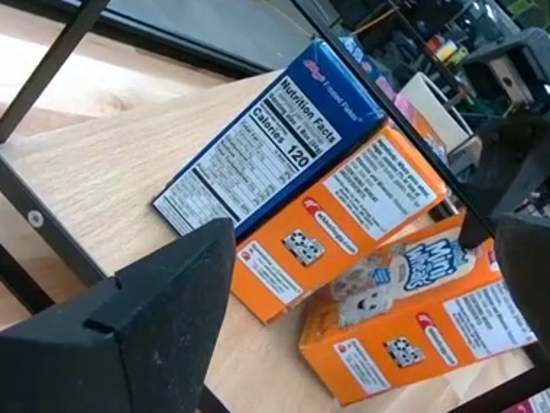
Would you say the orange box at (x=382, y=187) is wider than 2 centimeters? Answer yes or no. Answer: Yes.
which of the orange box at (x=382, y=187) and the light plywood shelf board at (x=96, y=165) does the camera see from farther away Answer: light plywood shelf board
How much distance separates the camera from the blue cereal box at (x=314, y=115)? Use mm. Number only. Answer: 189
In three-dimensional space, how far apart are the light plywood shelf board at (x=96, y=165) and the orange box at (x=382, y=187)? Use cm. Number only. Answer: 14.0
